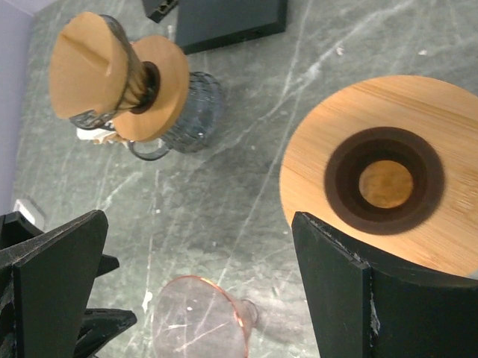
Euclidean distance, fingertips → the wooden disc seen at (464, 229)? 12.9 centimetres
